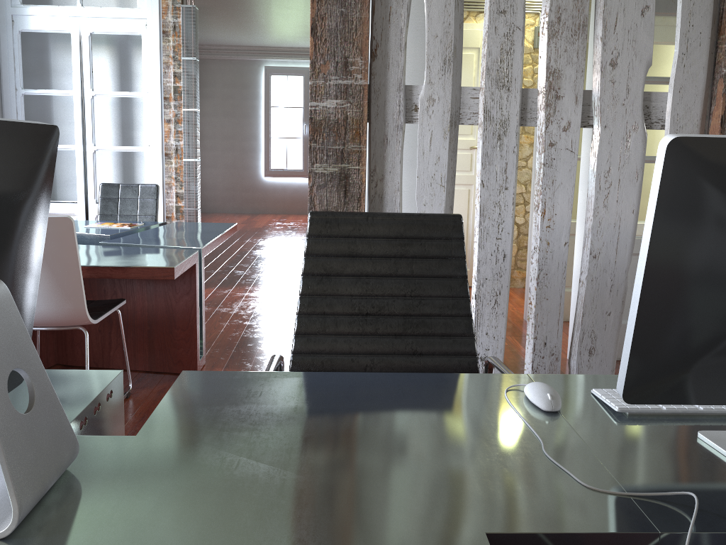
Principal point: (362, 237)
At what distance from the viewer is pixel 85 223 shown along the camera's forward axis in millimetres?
4283

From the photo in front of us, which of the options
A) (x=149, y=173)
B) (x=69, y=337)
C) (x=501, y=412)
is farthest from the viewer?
(x=149, y=173)

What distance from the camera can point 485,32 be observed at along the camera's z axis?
6.41 feet

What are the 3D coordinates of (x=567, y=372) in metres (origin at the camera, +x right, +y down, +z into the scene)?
(1.13, 0.75, 3.47)

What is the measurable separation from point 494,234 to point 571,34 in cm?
66

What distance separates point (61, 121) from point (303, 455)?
525 cm

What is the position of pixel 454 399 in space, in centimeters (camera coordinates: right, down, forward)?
(17, 30, 116)

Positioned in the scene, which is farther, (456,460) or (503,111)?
(503,111)

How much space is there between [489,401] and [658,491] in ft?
1.14

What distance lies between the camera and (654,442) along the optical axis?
3.30 ft

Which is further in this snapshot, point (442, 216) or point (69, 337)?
point (69, 337)

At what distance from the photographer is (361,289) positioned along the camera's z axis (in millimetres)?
1668

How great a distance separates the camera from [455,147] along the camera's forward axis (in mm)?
2001

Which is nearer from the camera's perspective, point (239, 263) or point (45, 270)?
point (45, 270)

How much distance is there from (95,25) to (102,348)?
284cm

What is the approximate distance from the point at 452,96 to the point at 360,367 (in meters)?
0.90

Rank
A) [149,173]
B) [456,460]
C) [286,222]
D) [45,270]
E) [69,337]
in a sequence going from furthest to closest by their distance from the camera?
1. [286,222]
2. [149,173]
3. [69,337]
4. [45,270]
5. [456,460]

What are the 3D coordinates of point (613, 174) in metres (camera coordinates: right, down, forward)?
(0.81, -0.20, 2.02)

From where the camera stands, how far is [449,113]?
1.97 m

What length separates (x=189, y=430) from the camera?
1.01 m

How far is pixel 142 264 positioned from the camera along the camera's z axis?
283 cm

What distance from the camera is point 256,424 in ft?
3.41

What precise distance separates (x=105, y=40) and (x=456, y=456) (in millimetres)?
5304
